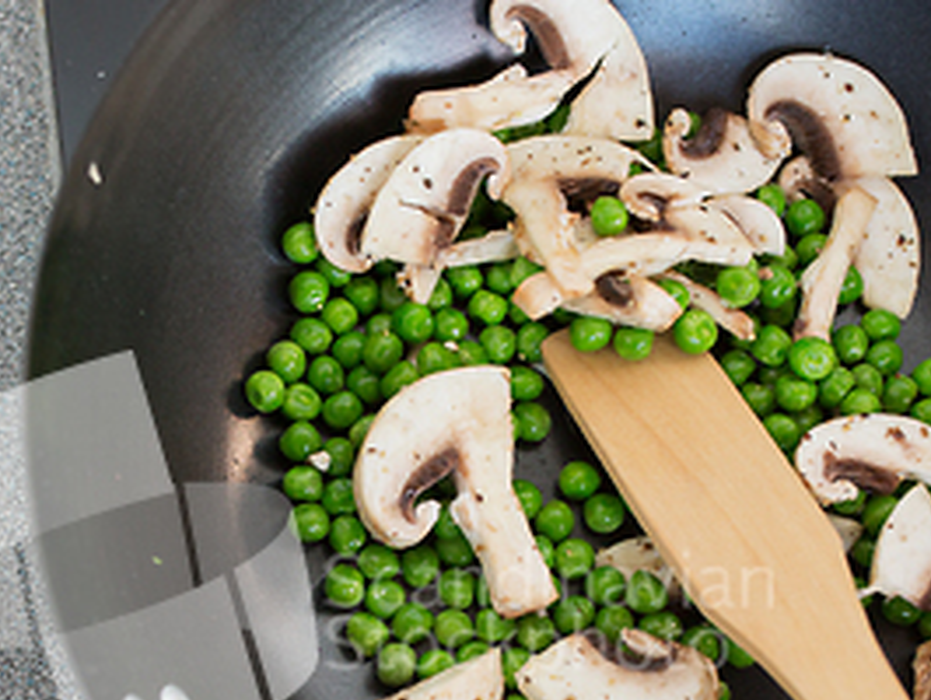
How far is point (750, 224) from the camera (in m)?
0.593
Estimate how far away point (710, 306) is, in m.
0.581
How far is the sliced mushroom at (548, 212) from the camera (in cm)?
58.2
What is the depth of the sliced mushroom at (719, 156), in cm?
59.9
